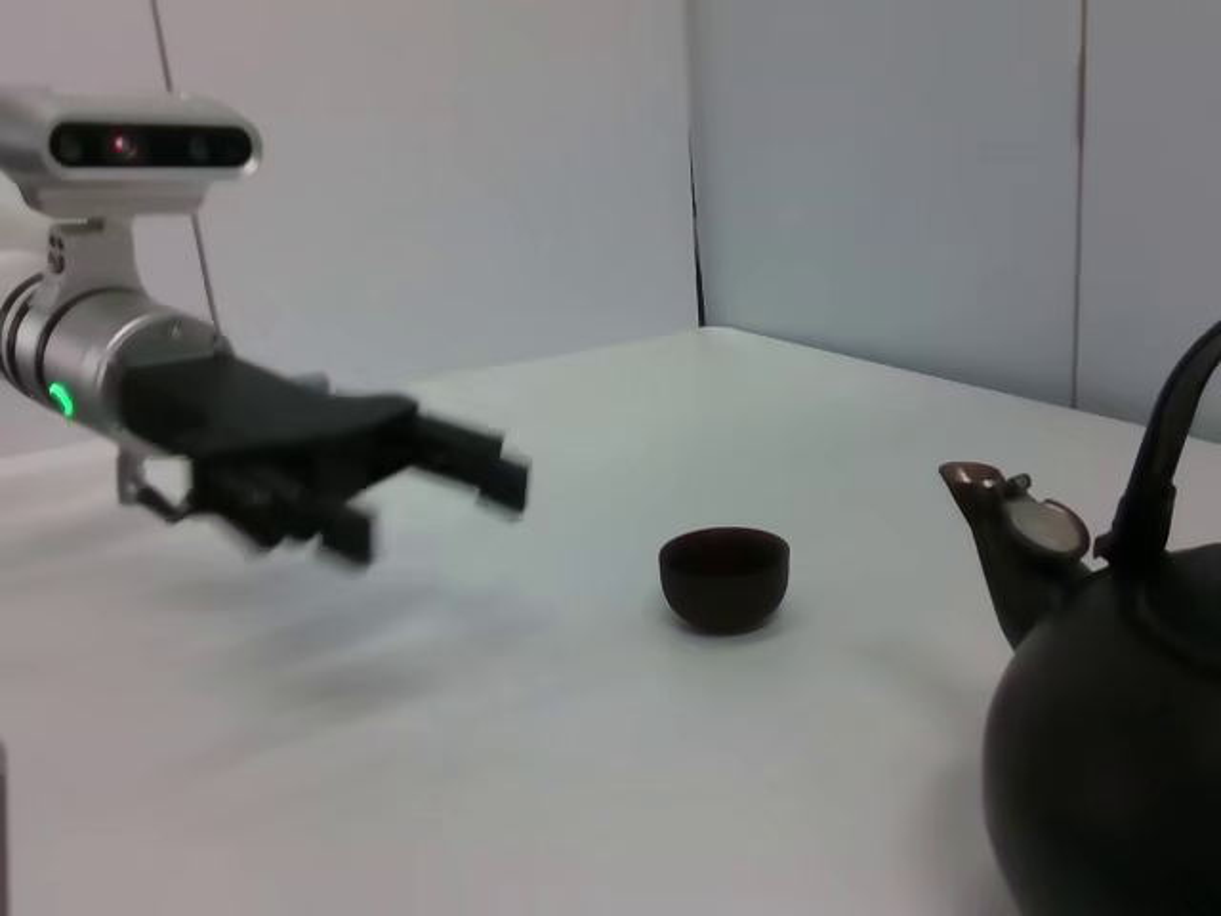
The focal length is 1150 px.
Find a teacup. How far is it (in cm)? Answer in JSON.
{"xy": [725, 579], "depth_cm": 42.4}
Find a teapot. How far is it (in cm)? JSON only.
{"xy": [1107, 764], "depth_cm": 21.6}
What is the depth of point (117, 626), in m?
0.49
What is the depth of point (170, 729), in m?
0.40
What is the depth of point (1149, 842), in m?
0.20
